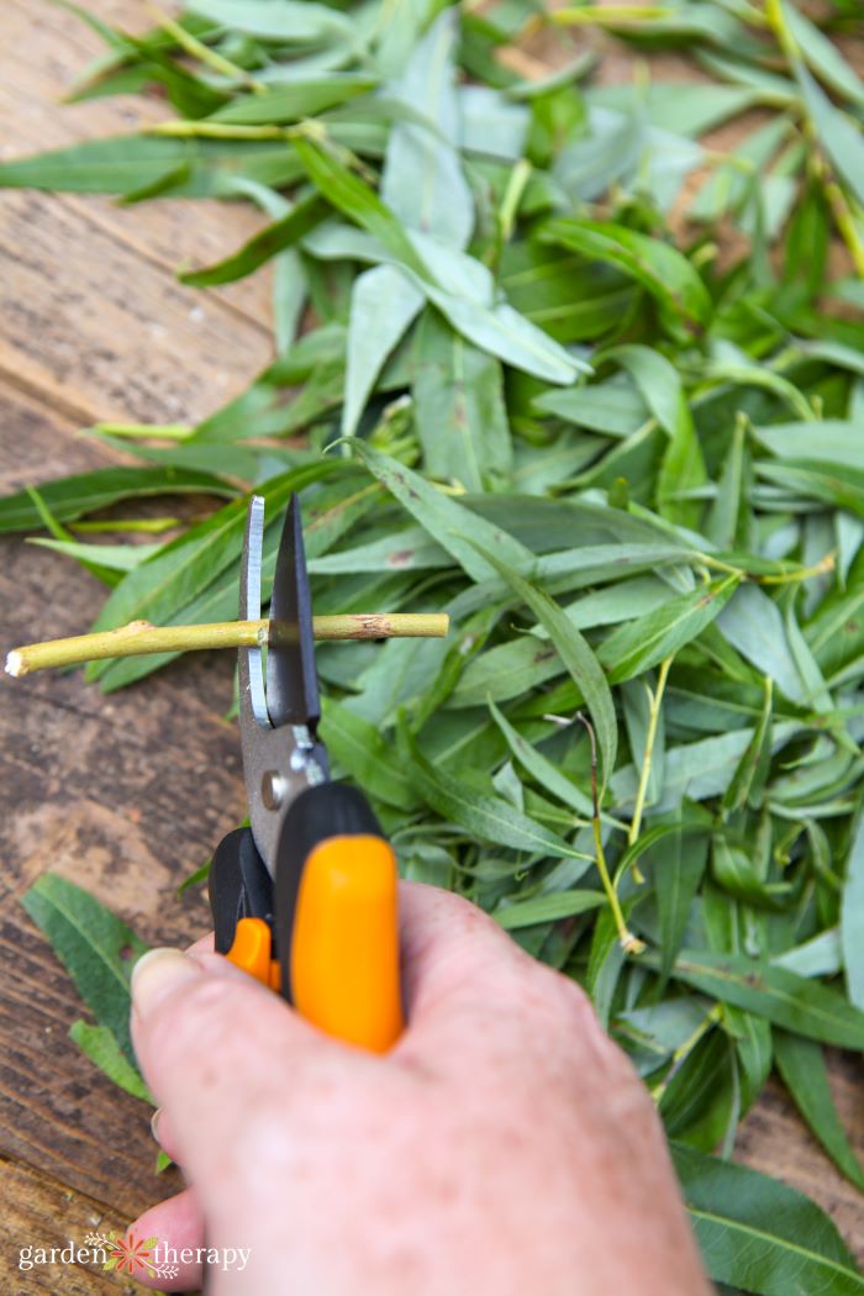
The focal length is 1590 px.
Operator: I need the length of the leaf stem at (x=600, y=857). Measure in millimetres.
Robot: 56 millimetres
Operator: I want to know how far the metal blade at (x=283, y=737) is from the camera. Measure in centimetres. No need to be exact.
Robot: 31 centimetres
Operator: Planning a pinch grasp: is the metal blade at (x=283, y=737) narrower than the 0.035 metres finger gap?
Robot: Yes
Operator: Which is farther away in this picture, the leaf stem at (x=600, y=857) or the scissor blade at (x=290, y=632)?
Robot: The leaf stem
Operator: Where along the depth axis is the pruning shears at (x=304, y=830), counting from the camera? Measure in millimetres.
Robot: 283 millimetres
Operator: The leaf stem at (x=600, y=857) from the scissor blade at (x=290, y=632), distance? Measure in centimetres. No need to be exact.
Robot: 10 centimetres
